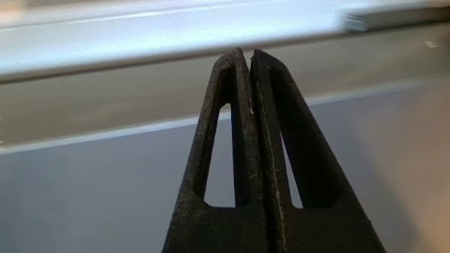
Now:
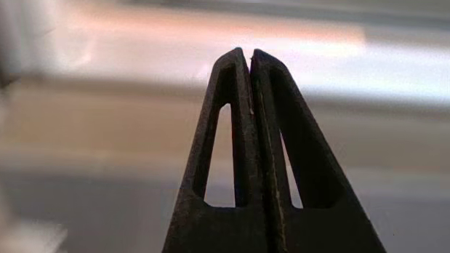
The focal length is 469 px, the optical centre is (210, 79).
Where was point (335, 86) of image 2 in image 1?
[35, 65]
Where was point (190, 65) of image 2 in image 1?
out of view
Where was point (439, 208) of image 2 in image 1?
[161, 165]
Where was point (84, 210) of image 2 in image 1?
out of view
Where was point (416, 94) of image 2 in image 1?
[123, 57]
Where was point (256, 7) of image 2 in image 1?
out of view
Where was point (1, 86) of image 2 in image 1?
out of view
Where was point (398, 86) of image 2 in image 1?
[101, 51]
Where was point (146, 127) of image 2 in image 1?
out of view
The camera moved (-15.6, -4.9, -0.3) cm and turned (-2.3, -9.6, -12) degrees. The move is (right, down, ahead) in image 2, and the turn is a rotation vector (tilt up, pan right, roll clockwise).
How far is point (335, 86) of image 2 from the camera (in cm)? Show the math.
Match in image 1: (35, 65)
Lens distortion: small
With the camera's turn undone = (35, 65) rotated by (2.3, 9.6, 12) degrees = (127, 21)
Shift in x = 127 - 335 = -208 px
Pixels from centre = 127 - 210 = -83 px
Depth = (focal length * move right - pixels from centre * move ahead) / shift = (469 * (-15.6) - (-83) * (-0.3)) / (-208) = (-7316.4 - 24.9) / (-208) = -7341.3 / (-208) = 35.3 cm
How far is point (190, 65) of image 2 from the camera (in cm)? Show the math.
Match in image 1: out of view, so can't triangulate
Depth: about 34.1 cm
